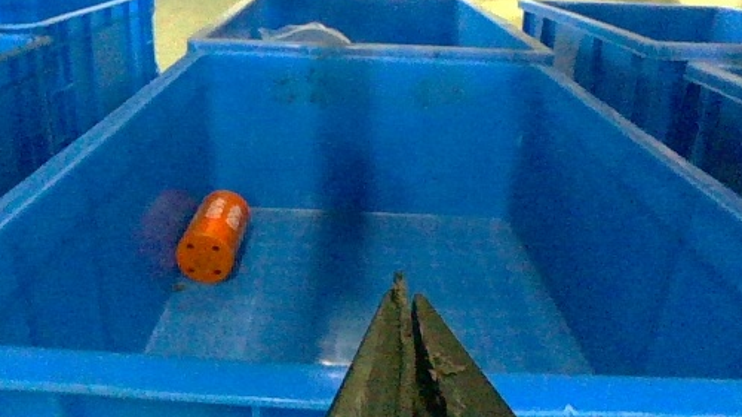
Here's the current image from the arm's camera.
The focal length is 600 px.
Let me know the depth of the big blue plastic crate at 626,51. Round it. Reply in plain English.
About 62cm.
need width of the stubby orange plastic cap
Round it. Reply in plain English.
Best guess: 4cm.
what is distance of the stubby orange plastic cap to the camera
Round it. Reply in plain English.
It's 45cm away.
